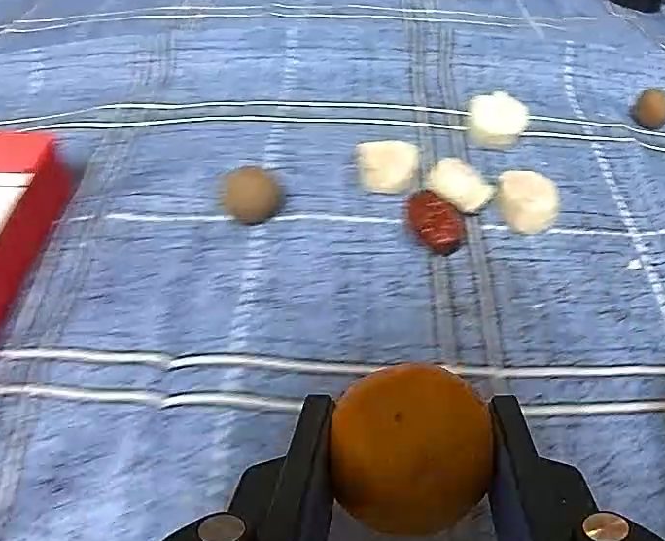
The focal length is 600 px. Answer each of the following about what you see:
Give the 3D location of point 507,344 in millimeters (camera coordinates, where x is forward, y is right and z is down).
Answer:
(194, 59, 25)

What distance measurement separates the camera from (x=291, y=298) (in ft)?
0.69

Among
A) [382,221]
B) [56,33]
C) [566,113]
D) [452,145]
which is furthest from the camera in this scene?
[56,33]

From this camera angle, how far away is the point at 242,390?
7.23 inches

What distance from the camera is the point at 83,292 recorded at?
21.1 centimetres

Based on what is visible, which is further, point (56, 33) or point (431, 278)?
point (56, 33)

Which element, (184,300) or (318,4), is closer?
(184,300)

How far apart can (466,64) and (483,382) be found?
0.657 feet

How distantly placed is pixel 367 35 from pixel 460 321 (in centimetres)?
21.7

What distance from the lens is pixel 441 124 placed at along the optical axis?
284 millimetres

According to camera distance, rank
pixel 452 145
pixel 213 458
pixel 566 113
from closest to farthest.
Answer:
pixel 213 458 → pixel 452 145 → pixel 566 113

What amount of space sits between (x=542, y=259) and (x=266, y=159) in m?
0.13

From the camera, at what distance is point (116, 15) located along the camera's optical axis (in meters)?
0.38

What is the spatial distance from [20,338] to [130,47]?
192mm

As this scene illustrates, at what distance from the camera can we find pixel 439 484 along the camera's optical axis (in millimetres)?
101

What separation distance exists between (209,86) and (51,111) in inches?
3.62

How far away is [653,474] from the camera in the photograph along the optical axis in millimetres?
158

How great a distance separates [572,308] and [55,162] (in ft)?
0.71

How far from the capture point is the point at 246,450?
17.0 cm

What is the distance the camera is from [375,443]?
10.3cm

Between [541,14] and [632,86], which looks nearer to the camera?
[632,86]

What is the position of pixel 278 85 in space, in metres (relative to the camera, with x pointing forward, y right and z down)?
(0.308, -0.030, -0.098)

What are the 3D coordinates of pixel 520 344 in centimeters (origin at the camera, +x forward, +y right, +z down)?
(19.4, 6.3, 2.5)
